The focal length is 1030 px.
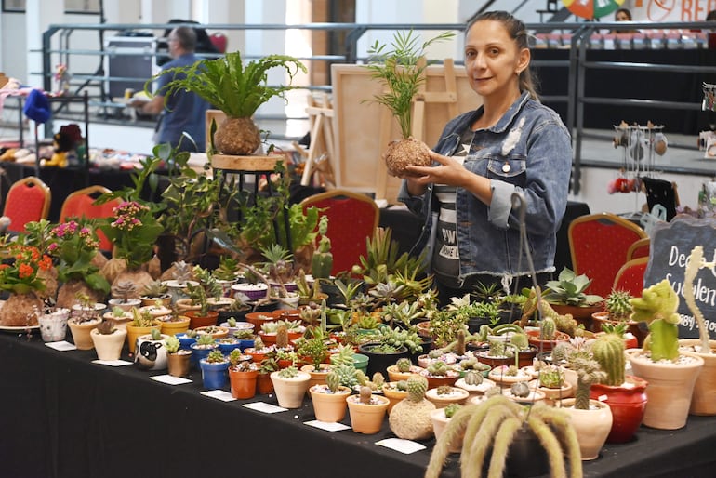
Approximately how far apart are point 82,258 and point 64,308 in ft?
0.53

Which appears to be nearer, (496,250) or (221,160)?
(496,250)

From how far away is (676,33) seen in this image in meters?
10.0

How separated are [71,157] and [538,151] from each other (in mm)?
4268

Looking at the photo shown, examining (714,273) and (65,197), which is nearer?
(714,273)

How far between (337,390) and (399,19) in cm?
868

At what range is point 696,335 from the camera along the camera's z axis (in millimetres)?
2207

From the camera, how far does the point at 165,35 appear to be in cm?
1055

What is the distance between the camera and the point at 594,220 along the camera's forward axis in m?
3.77

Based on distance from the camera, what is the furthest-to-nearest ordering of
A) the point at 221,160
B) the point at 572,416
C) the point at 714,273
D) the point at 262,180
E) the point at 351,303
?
1. the point at 262,180
2. the point at 221,160
3. the point at 351,303
4. the point at 714,273
5. the point at 572,416

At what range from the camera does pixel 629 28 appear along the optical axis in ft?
18.3

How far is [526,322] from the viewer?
2383 millimetres

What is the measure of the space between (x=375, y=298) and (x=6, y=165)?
180 inches

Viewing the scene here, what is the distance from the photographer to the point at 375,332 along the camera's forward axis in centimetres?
231

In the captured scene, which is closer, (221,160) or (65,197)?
(221,160)

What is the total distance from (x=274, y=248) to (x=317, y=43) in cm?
1187

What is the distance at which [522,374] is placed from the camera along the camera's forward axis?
6.30 feet

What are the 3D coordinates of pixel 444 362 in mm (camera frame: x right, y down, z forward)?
(168, 241, 2016)

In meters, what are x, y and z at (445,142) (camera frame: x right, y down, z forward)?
(0.24, -0.26, 2.78)

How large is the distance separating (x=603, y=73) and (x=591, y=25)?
528cm

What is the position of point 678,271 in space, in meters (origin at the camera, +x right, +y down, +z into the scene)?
(0.70, 0.07, 2.26)

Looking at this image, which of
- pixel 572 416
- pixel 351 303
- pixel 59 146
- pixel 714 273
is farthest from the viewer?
pixel 59 146

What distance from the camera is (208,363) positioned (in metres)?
2.15
